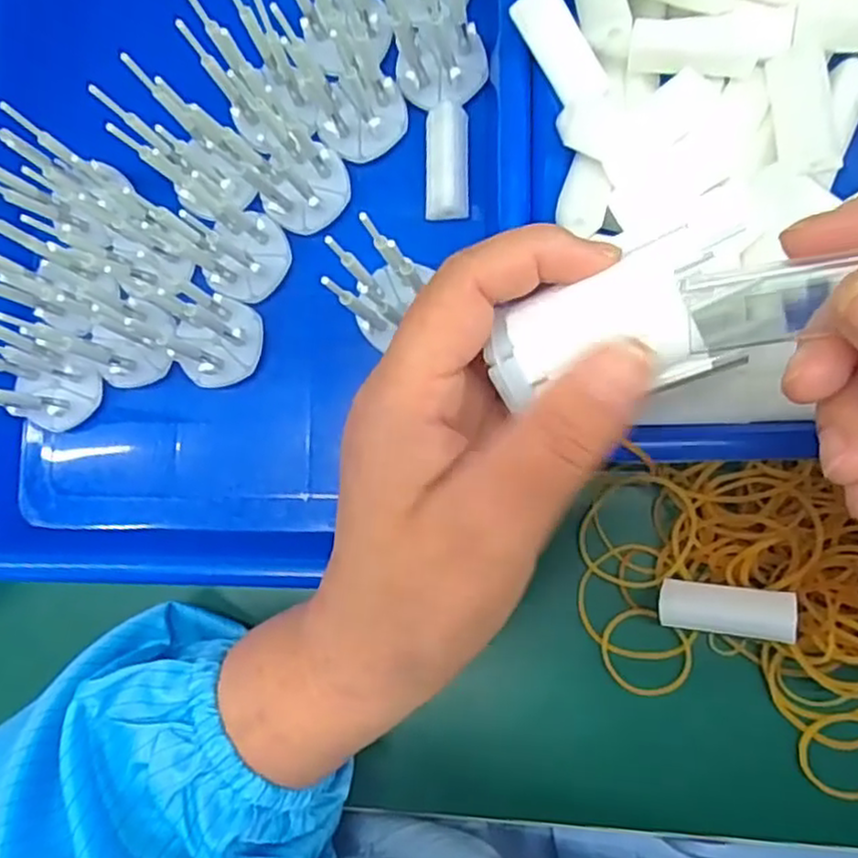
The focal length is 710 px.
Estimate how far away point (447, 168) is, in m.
0.291
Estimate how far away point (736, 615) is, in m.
0.253
